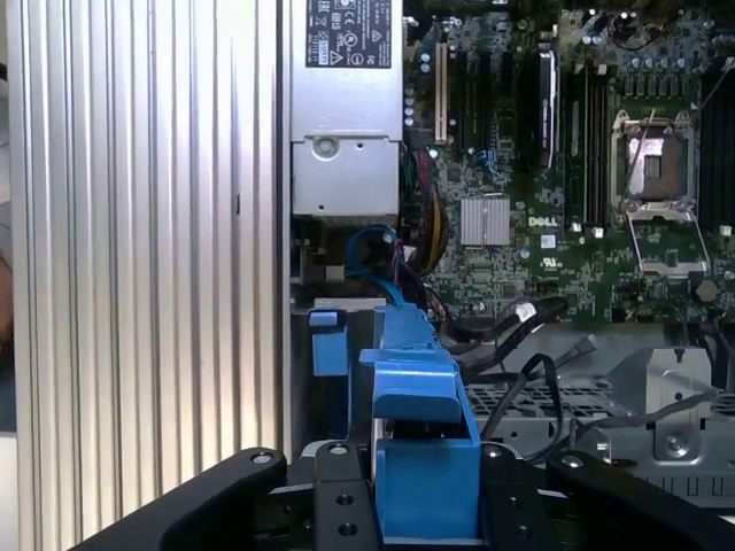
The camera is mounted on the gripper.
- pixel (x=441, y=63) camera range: 39.1 centimeters.
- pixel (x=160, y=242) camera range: 43.4 centimeters.
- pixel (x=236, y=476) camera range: 10.2 centimeters.
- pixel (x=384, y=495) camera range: 10.4 centimeters.
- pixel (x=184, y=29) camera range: 42.6 centimeters.
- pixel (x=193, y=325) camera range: 43.7 centimeters.
